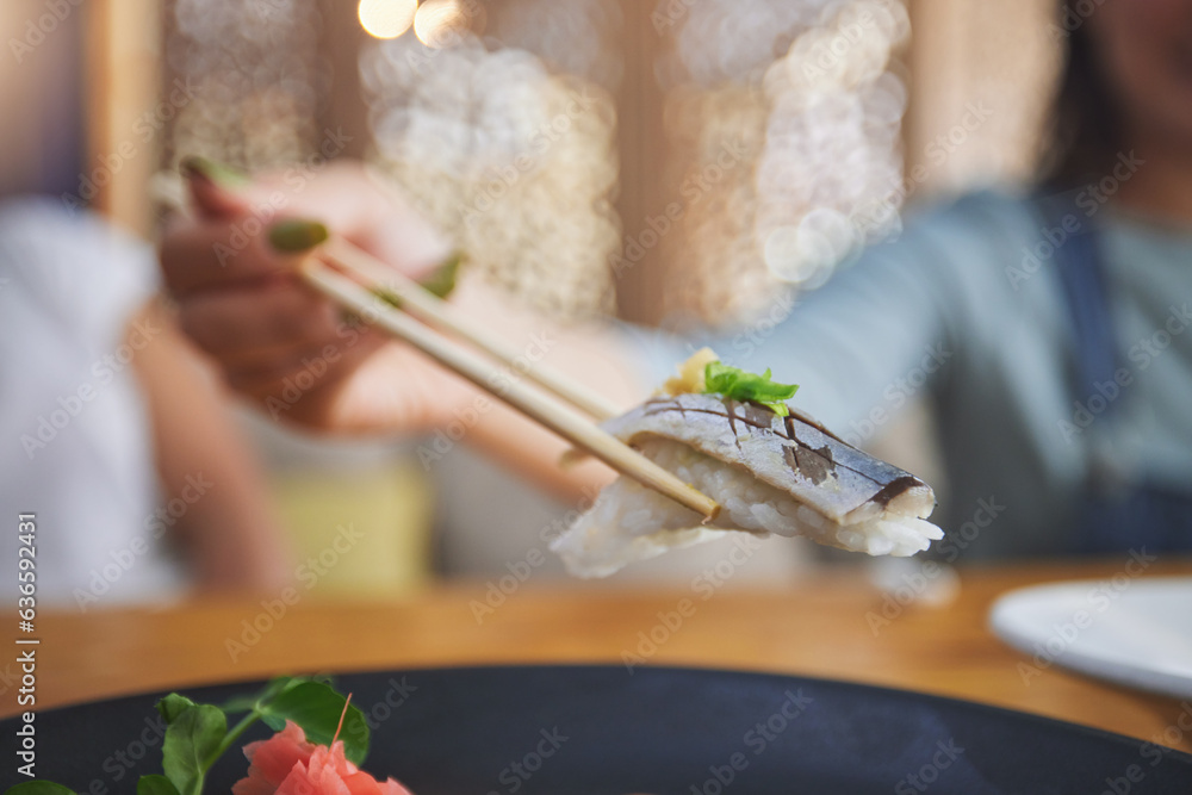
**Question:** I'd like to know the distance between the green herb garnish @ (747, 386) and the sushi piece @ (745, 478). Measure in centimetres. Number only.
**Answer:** 2

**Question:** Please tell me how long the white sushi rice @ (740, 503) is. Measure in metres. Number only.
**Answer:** 0.07

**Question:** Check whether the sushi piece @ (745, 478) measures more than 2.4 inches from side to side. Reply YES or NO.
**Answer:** NO.

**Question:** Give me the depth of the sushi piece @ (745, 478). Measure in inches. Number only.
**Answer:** 10

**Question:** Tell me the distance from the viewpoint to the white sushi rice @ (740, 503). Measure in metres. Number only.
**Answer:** 0.26

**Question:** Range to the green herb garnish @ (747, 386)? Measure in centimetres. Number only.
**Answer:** 26

